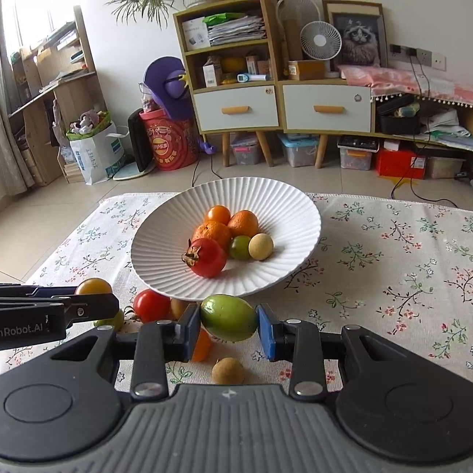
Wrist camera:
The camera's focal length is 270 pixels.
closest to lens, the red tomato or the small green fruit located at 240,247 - the red tomato
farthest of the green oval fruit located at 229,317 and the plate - the plate
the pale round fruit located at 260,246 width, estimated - 1.0 in
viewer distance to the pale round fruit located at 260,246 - 10.5 in
